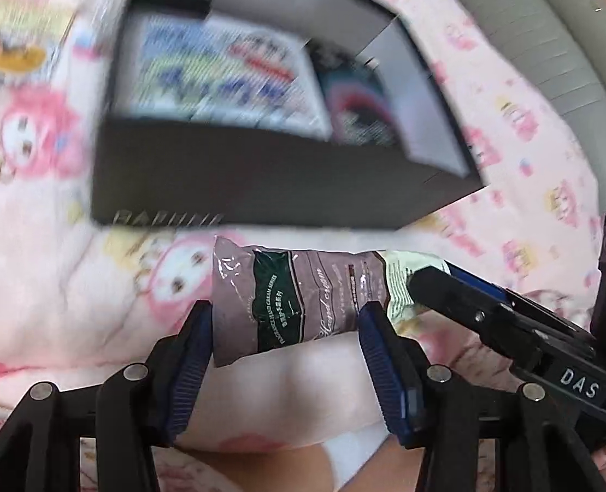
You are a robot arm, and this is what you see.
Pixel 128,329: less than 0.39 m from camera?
yes
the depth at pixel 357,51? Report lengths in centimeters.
36.8 cm
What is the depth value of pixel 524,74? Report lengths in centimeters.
68.6 cm
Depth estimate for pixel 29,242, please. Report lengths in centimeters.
14.5 cm
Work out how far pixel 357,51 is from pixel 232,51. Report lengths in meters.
0.200 m
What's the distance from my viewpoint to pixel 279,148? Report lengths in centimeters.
14.8 cm
